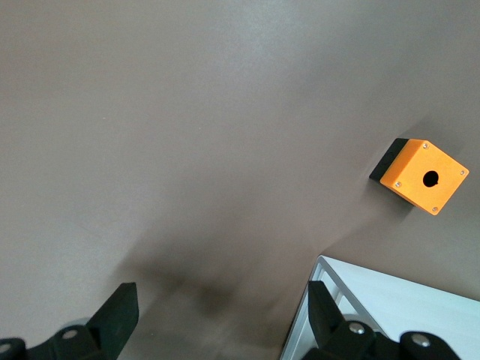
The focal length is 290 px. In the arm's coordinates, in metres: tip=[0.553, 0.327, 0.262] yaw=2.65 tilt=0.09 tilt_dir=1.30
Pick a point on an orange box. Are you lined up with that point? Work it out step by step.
Orange box: at (424, 176)
Where the gripper would land: (228, 186)
Gap right in the image ≈ 0.255 m
Gap up in the image ≈ 0.019 m
Image right, in the arm's axes = (cos(yaw), sin(yaw)) = (cos(2.65), sin(2.65)) = (-0.882, 0.472)
Image up, in the arm's axes = (-sin(yaw), cos(yaw)) = (-0.472, -0.882)
Move = gap right · image right + gap up · image up = 0.255 · (-0.882, 0.472) + 0.019 · (-0.472, -0.882) = (-0.234, 0.104) m
Goal = tip + move = (0.553, 0.327) + (-0.234, 0.104) = (0.319, 0.431) m
Length of the move = √((-0.234)² + 0.104²) = 0.256 m
Lined up (within 0.02 m)? 0.256 ≥ 0.02, so no
